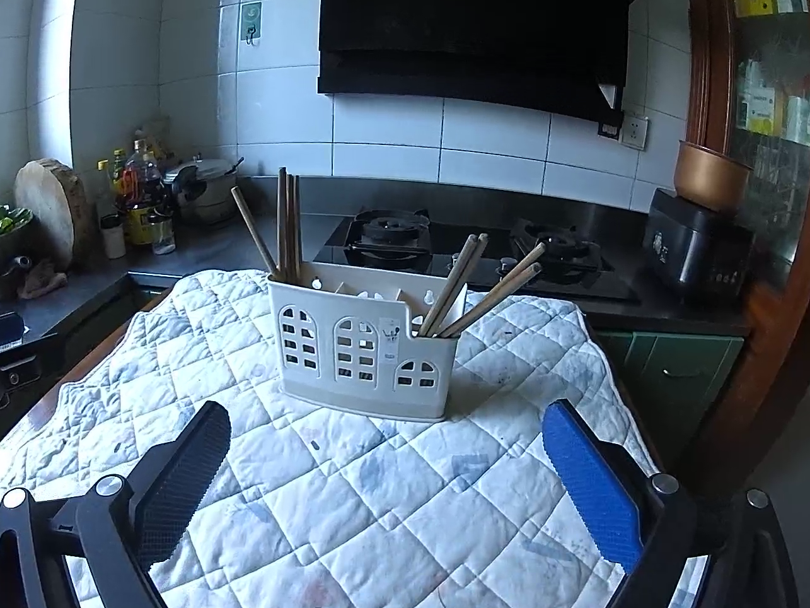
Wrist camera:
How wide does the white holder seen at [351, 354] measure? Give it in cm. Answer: 18.3 centimeters
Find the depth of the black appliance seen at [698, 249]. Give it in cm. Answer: 68.1 centimeters
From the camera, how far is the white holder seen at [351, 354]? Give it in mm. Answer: 379 millimeters
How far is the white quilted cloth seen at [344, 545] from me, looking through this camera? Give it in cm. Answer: 26.7 centimeters
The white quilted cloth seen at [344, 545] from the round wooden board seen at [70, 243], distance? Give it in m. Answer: 0.888 meters
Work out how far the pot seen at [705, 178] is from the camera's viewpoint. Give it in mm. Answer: 654 millimeters
